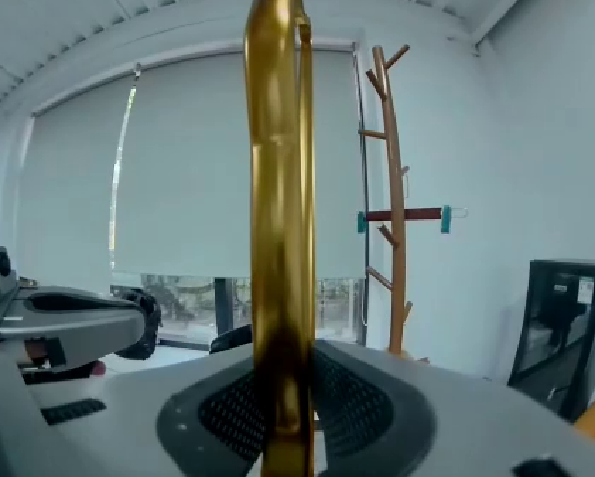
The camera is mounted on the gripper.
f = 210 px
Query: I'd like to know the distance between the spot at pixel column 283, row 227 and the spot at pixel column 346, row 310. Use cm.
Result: 164
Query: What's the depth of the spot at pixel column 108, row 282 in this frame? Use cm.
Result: 129
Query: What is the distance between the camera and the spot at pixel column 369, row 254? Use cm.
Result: 126
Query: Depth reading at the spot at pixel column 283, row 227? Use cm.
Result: 8
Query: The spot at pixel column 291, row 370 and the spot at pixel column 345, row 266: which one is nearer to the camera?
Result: spot at pixel column 291, row 370
